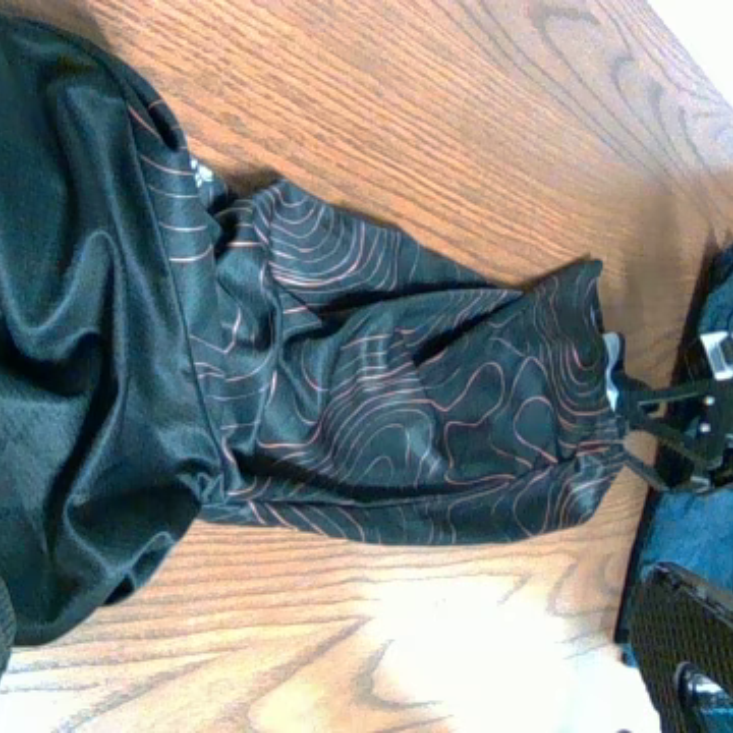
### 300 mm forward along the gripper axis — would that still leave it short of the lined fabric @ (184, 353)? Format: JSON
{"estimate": false}

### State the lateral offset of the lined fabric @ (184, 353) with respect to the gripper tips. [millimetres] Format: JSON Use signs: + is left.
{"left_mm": 53}

